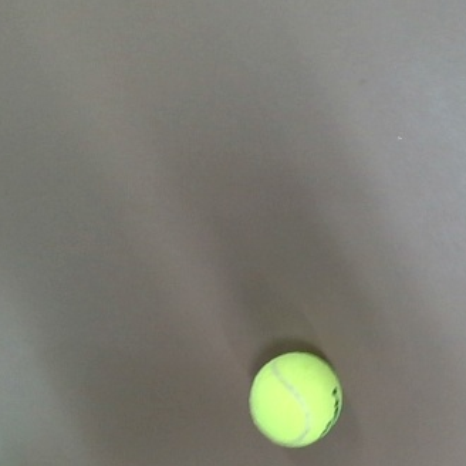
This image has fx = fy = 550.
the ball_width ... 6 cm
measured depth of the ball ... 36 cm
